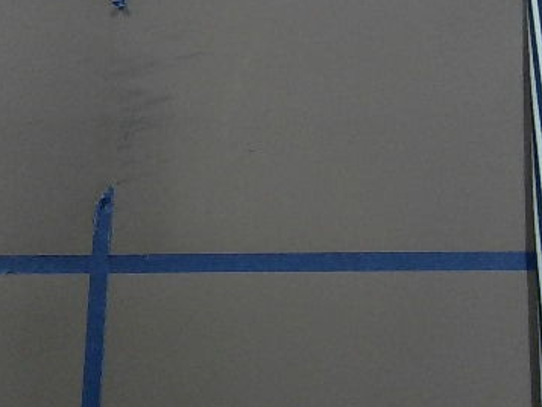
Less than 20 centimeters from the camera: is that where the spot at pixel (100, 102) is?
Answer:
no
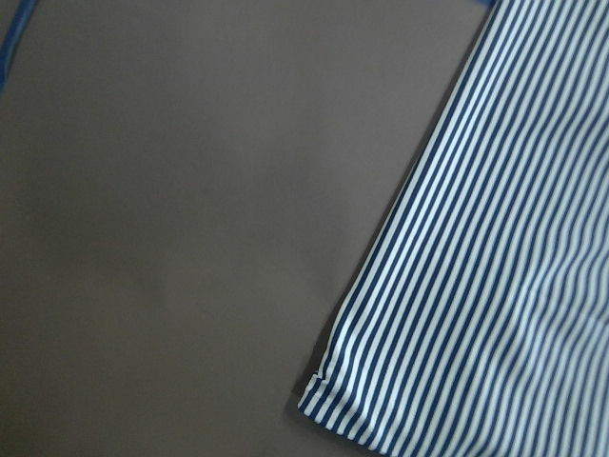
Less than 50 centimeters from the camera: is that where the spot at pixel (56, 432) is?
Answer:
yes
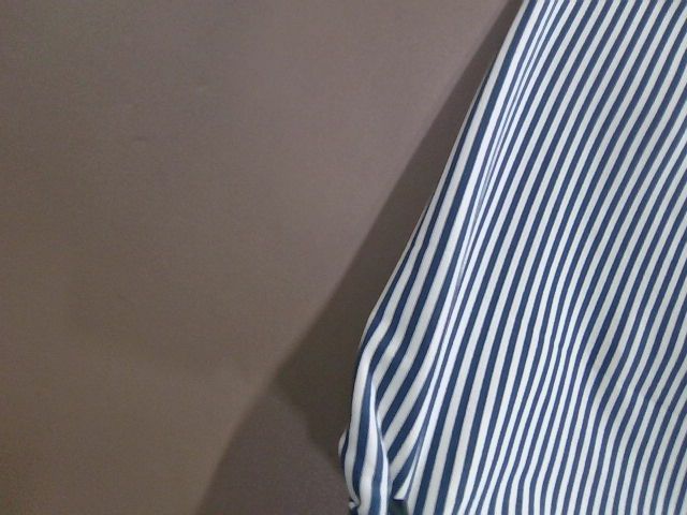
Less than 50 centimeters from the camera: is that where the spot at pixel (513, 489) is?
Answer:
yes
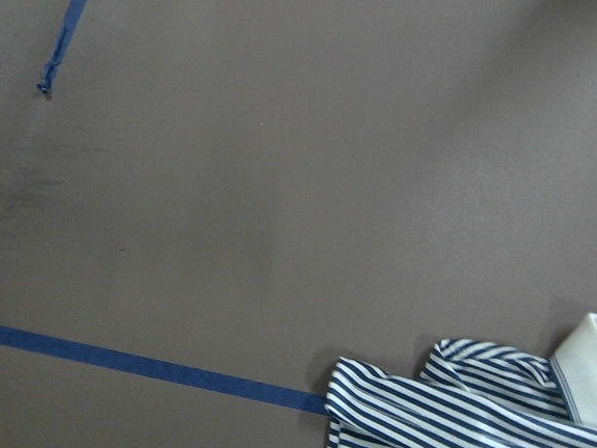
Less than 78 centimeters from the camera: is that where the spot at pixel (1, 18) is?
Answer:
yes
